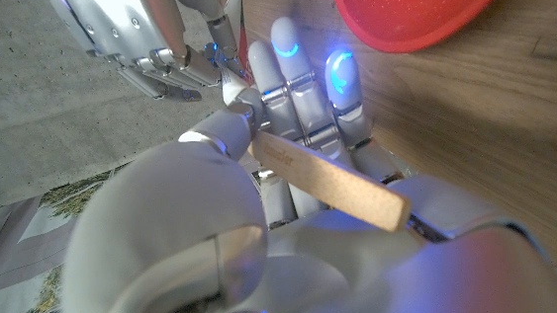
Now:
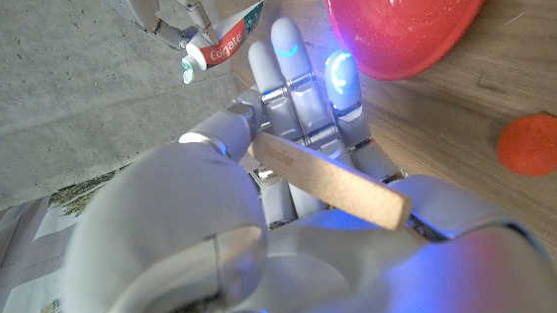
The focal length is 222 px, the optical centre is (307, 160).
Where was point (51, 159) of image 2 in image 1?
[45, 157]
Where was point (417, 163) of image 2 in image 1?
[437, 165]
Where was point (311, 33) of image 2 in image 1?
[311, 14]
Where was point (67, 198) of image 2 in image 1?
[59, 199]
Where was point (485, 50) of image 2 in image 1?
[546, 3]
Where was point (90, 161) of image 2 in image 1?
[85, 160]
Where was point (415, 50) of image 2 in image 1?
[441, 11]
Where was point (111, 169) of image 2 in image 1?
[106, 169]
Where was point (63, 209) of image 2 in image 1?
[53, 210]
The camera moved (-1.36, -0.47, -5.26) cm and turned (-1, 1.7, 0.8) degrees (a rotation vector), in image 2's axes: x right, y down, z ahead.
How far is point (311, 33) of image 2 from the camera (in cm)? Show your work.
Match in image 1: (311, 14)
Lens distortion: small, but non-square pixels can throw off triangulation
Estimated depth: about 38.0 cm
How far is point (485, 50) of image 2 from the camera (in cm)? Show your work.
Match in image 1: (546, 3)
Lens distortion: small, but non-square pixels can throw off triangulation
Estimated depth: about 18.6 cm
